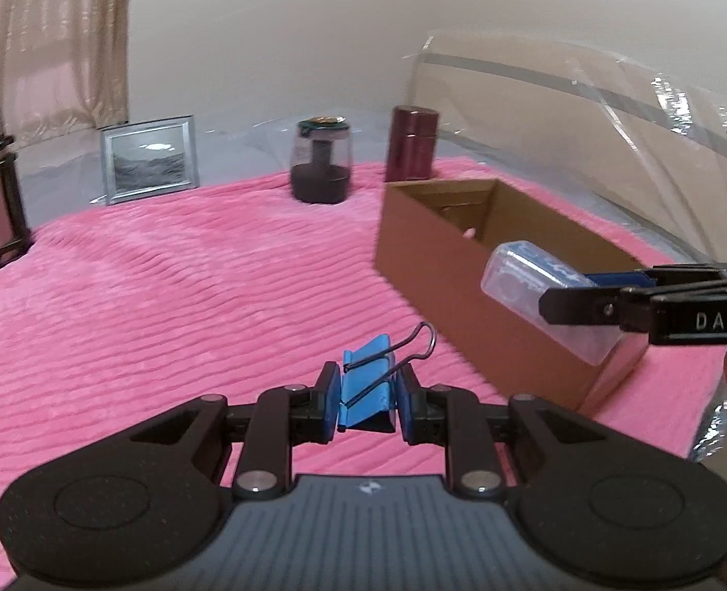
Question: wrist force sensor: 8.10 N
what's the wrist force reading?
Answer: The wrist force sensor reads 8.10 N.

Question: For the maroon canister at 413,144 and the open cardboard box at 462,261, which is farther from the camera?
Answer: the maroon canister

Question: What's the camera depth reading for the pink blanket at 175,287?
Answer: 0.461 m

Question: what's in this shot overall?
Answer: A gripper holds a small clip over a pink-covered surface with an open box, a picture frame and a couple of containers, while a second gripper holds a clear container by the box.

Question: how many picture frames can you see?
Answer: just one

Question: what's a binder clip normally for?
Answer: holding sheets of paper together

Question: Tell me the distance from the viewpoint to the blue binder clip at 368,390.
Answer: 0.136 m

